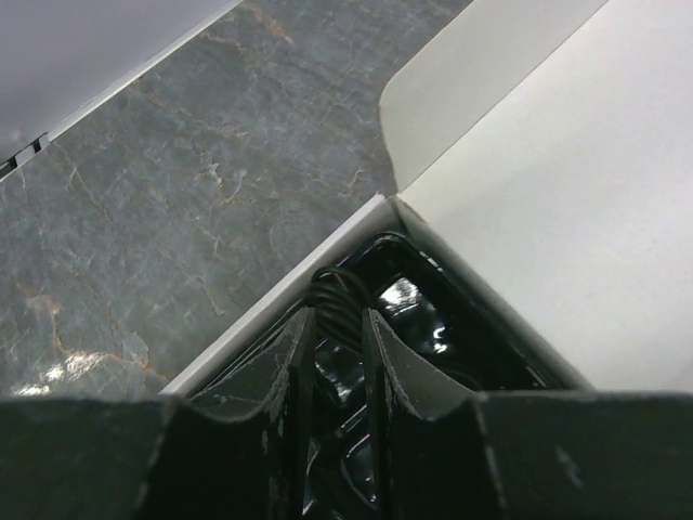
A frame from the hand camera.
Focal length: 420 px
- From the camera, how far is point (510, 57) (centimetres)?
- about 18.4 centimeters
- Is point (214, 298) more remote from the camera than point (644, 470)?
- yep
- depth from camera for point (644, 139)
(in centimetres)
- about 17.7 centimeters
